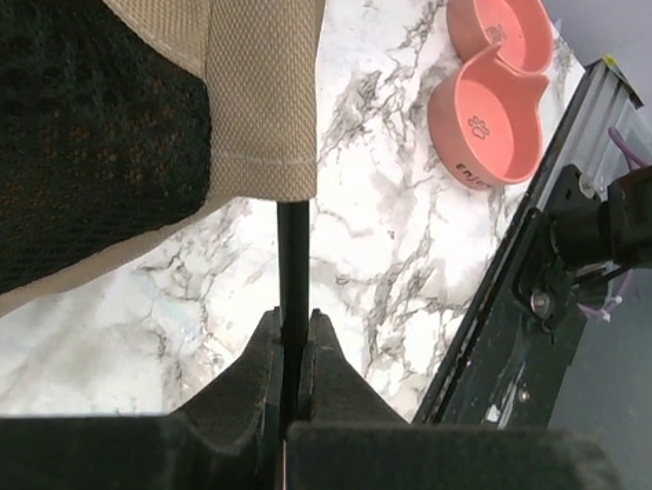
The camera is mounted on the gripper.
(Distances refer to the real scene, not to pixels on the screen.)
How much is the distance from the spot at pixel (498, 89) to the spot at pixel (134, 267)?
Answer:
41.3 centimeters.
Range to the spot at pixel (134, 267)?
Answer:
34.8 centimeters.
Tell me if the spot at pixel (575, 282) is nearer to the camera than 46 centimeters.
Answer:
Nope.
